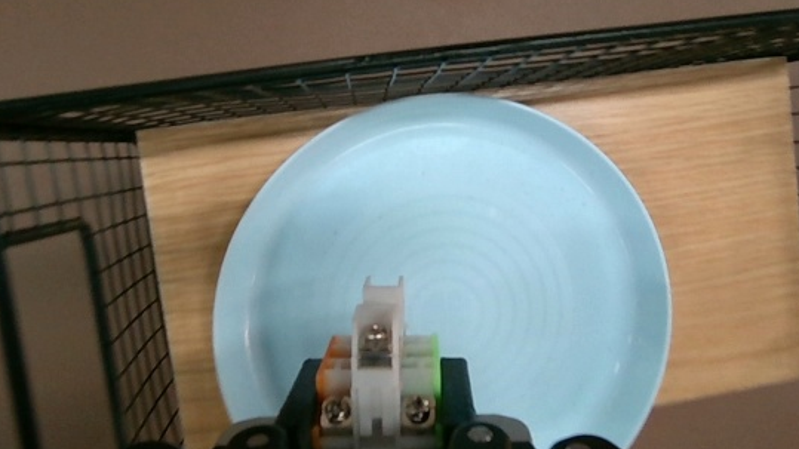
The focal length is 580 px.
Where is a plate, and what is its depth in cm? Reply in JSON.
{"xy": [521, 239], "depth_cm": 24.7}
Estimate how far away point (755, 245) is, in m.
0.266
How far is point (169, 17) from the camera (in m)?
0.381
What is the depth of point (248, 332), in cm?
22.7
